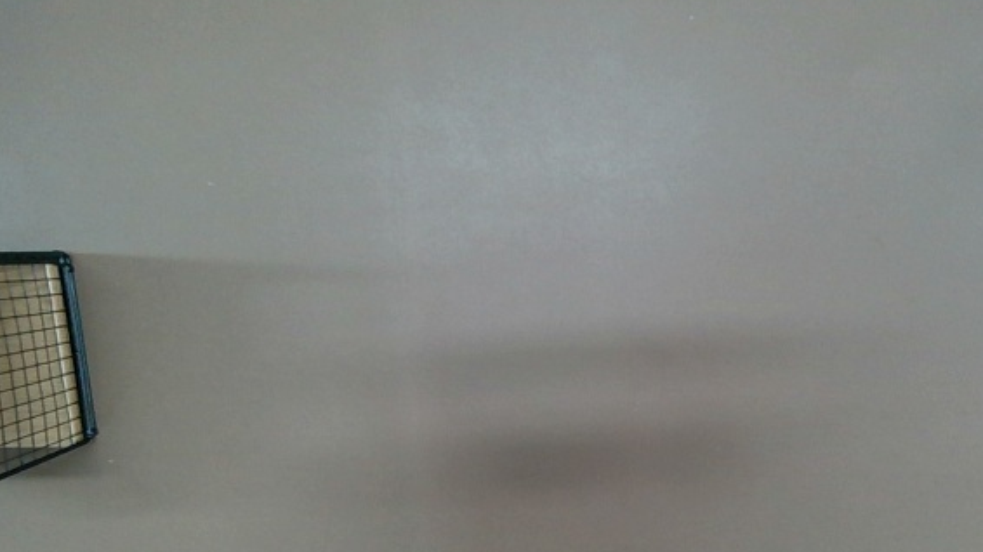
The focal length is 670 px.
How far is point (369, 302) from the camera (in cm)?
53.9
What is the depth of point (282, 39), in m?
0.503
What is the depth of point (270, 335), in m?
0.546
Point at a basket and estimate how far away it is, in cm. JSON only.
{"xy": [35, 370], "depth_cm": 52.9}
